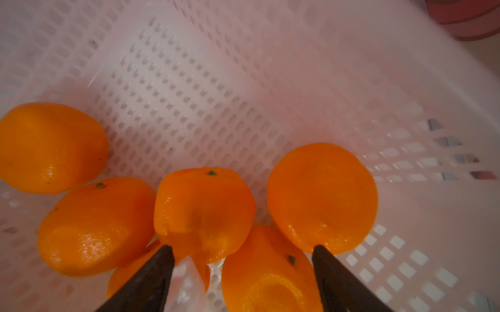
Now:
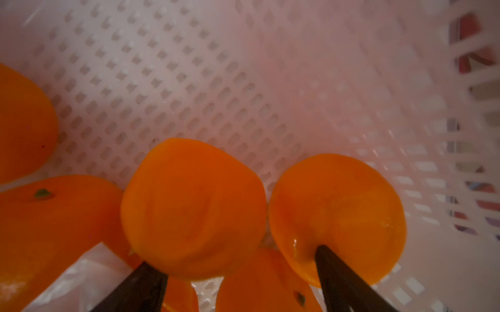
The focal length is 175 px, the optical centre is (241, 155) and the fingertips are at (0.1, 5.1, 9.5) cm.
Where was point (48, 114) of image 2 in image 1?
[102, 138]
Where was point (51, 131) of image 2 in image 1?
[104, 150]
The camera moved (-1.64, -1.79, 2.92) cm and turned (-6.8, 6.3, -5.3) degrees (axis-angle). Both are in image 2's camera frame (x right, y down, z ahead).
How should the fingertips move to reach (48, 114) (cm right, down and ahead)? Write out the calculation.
Match in image 1: (102, 138)
Lens distortion: small
With the camera's turn undone = (102, 138) rotated by (6.8, -6.3, 5.3) degrees = (67, 98)
Shift in x = 67 - 48 = 19 px
Pixels from centre = 67 - 241 = -174 px
Depth = (focal length * move right - pixels from centre * move ahead) / shift = (175 * (-1.64) - (-174) * 2.92) / 19 = (-287 - (-508.08)) / 19 = 221.08 / 19 = 11.6 cm
Right of the camera ~ -12.9 cm
Down from the camera ~ -2.6 cm
From the fingertips = (right, down, depth) - fingertips = (-12.9, -2.6, 11.6) - (0.1, 5.1, 9.5) = (-13.0, -7.7, 2.1) cm
Would closing now pinch that exact spot? no
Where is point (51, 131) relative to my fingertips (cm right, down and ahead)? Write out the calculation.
Match in image 1: (104, 150)
Lens distortion: small
With the camera's turn undone = (104, 150) rotated by (6.8, -6.3, 5.3) degrees = (70, 112)
Shift in x = 70 - 51 = 19 px
Pixels from centre = 70 - 241 = -171 px
Depth = (focal length * move right - pixels from centre * move ahead) / shift = (175 * (-1.64) - (-171) * 2.92) / 19 = (-287 - (-499.32)) / 19 = 212.32 / 19 = 11.2 cm
Right of the camera = (x - centre x) * depth / focal length = (51 - 241) * 11.2 / 175 = -12.2 cm
Down from the camera = (y - centre y) * depth / focal length = (131 - 155) * 11.2 / 175 = -1.5 cm
From the fingertips = (right, down, depth) - fingertips = (-12.2, -1.5, 11.2) - (0.1, 5.1, 9.5) = (-12.3, -6.6, 1.7) cm
Would closing now pinch that exact spot? no
